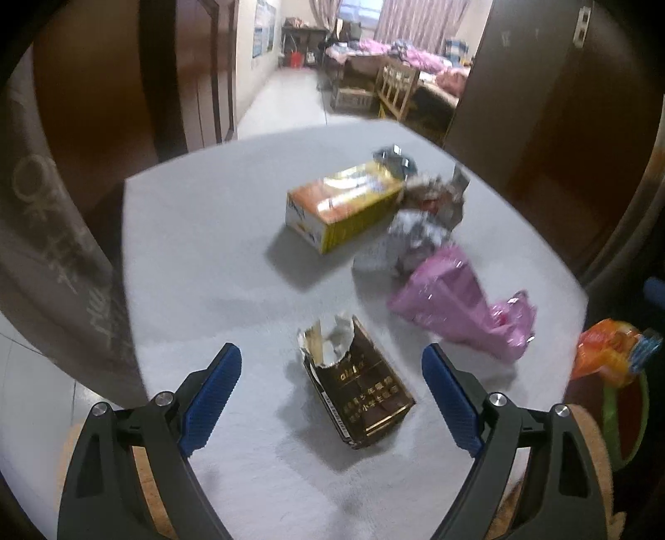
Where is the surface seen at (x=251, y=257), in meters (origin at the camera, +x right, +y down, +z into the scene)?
(-0.068, -0.019, 0.209)

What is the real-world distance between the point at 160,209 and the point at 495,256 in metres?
0.395

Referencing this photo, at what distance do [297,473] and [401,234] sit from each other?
0.609ft

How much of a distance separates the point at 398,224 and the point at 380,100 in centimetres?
182.3

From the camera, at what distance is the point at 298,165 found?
30.1cm

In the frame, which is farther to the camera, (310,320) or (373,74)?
(373,74)

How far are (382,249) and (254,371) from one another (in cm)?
13.5

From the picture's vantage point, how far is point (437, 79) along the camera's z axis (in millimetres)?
1426

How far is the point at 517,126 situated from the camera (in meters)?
0.510

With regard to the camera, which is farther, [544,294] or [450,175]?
[450,175]

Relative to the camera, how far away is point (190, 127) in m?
0.390

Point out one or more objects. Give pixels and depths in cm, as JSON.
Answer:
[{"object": "white worktop", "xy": [199, 258], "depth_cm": 20.0}, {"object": "orange box", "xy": [345, 205], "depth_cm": 21.3}, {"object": "torn brown pack", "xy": [359, 388], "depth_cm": 13.8}]

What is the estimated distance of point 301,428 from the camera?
0.141 metres

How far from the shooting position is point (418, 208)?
0.222 meters

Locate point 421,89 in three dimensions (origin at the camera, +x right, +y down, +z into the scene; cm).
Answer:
(47.1, -100.7, 100.1)

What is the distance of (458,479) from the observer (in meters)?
0.126

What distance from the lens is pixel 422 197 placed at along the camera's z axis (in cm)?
22.0

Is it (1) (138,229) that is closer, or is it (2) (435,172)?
(1) (138,229)
